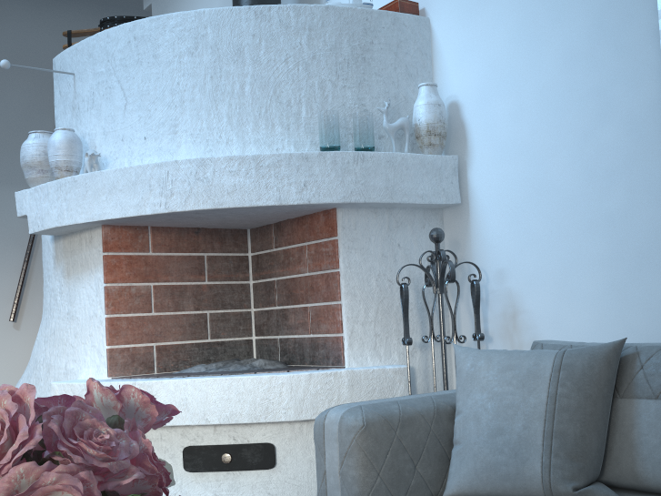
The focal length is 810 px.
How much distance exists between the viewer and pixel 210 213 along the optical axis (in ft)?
11.8

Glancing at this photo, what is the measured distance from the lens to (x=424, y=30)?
392cm

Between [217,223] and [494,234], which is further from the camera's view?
[217,223]

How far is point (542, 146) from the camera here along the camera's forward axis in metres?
3.35

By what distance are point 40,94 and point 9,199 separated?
1044 millimetres

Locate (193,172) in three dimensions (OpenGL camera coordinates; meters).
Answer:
(-0.59, 0.32, -3.50)

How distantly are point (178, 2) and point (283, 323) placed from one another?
298 cm

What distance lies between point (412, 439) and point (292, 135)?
1.73 meters

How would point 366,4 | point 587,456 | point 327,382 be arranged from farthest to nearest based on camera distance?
1. point 366,4
2. point 327,382
3. point 587,456

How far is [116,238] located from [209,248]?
0.48 meters

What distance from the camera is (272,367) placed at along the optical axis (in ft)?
12.4

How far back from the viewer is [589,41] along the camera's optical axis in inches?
125

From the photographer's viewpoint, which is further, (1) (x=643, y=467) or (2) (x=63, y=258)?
(2) (x=63, y=258)

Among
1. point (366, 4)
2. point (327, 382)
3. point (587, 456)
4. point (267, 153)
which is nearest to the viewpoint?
point (587, 456)

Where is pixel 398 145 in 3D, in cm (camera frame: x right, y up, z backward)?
(32, 48, -377)

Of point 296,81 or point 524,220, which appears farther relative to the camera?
point 296,81

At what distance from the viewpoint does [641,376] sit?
2212 mm

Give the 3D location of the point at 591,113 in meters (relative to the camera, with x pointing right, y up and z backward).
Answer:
(1.02, 0.53, -3.15)

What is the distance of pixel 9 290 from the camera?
7.28 meters

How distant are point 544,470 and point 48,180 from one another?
2873 mm

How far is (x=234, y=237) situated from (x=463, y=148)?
4.13 feet

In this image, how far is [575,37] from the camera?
323 cm

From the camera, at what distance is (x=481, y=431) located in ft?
7.37
